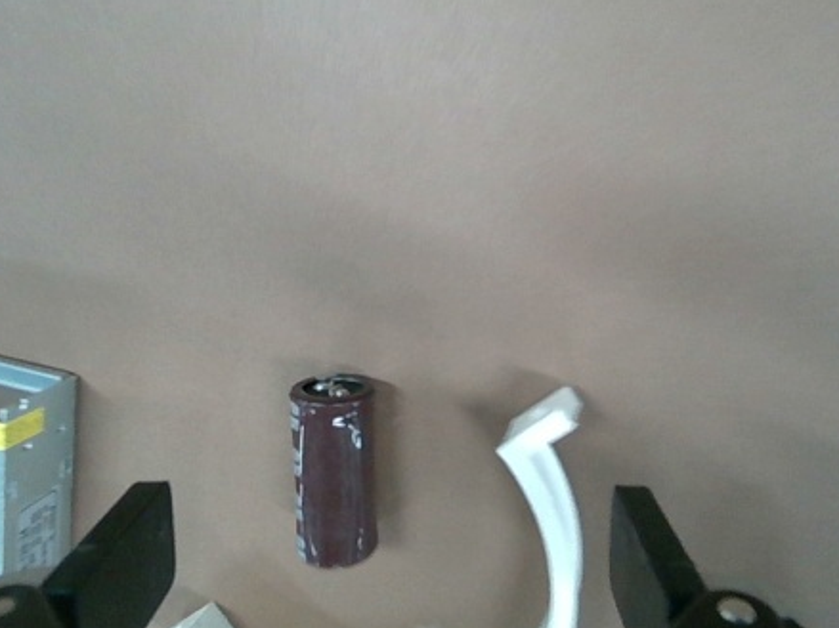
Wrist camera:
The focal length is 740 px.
- Width of the short brown capacitor at (x=331, y=407) please. Roughly is fine. Answer in a sentence.
- It's about 27 millimetres across.
